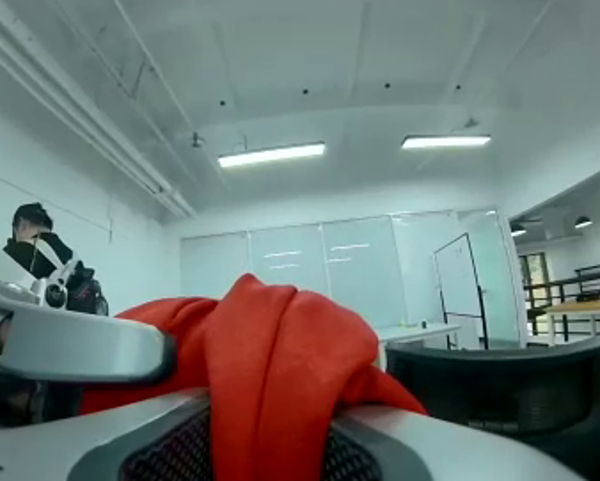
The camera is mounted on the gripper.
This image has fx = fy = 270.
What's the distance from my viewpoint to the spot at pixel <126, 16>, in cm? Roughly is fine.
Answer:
Depth: 124 centimetres.
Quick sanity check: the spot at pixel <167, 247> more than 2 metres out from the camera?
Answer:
Yes
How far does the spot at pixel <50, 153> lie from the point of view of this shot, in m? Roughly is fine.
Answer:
About 1.79 metres from the camera.
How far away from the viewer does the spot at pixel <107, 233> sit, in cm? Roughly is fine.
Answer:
Around 253 centimetres.
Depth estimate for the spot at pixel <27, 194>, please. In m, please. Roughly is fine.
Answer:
It's about 1.50 metres away.
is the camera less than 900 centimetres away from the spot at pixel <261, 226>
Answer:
Yes
